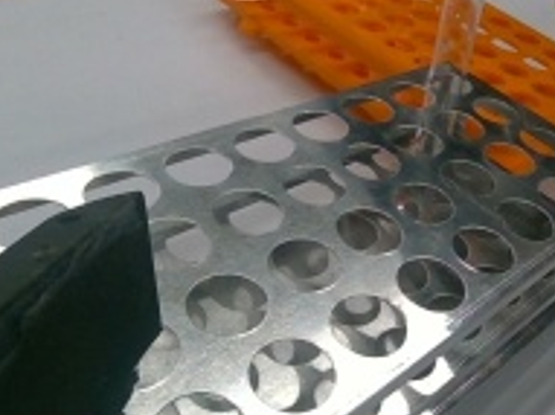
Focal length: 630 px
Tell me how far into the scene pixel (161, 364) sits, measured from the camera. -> approx. 142 millimetres
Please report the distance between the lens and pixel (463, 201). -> approx. 188 millimetres
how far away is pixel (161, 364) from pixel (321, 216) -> approx. 60 millimetres
